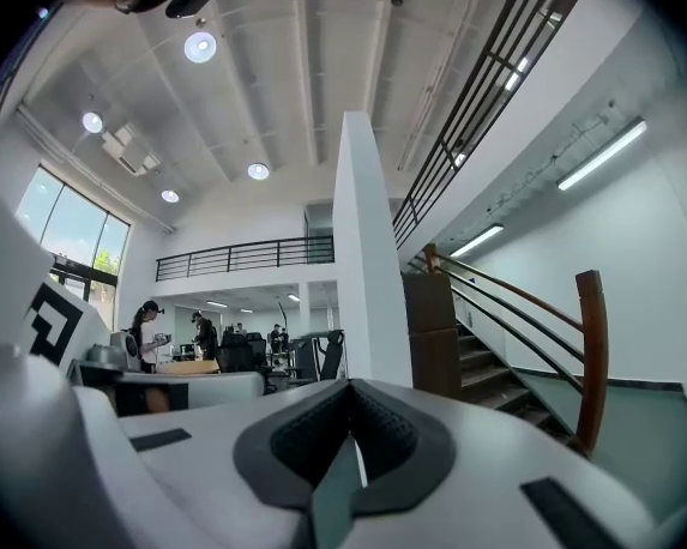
### Say whether point (295, 187) is located less than 350 centimeters from the camera that shot this. Answer yes or no.
No.

### Say whether point (205, 285) is located less than 200 centimeters from the camera that shot this. Answer yes or no.
No.

### Say whether point (408, 181) is located less than 1200 centimeters from the camera that shot this. Answer yes or no.
Yes.

### Say whether point (253, 181) is located less than 260 centimeters from the camera that shot this. Answer yes or no.
No.

